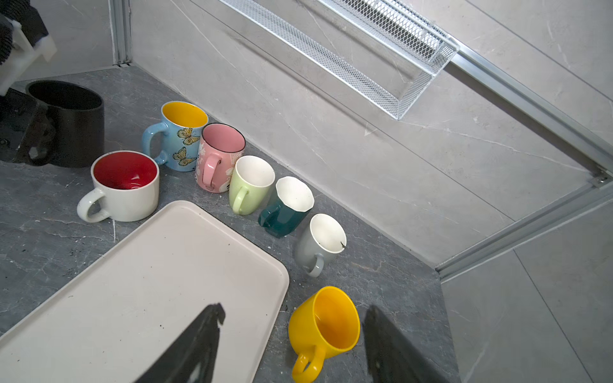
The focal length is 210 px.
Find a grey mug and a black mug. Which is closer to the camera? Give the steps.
Grey mug: at (322, 254), depth ≈ 39.1 cm
Black mug: at (84, 102), depth ≈ 32.7 cm
Compare the depths: 32.7 < 39.1
Closer to the camera: black mug
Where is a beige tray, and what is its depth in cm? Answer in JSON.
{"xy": [101, 330], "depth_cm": 27.0}
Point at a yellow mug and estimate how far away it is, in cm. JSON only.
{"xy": [324, 322], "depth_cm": 37.1}
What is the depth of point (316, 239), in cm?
43.0
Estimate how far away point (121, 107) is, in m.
0.52
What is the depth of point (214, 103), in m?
0.67
